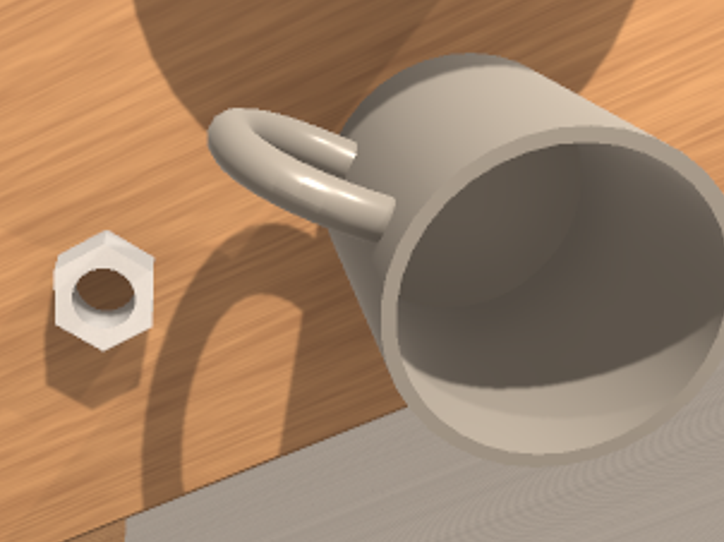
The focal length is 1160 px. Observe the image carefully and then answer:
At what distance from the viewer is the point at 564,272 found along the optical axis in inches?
12.24

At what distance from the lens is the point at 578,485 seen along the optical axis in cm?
85.6

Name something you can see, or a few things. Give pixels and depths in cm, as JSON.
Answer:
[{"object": "nut", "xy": [97, 320], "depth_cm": 30.4}, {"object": "mug", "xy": [519, 265], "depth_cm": 32.2}]

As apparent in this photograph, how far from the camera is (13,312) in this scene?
0.308m

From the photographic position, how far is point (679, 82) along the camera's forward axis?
12.48 inches

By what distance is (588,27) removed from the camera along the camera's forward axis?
1.013 ft
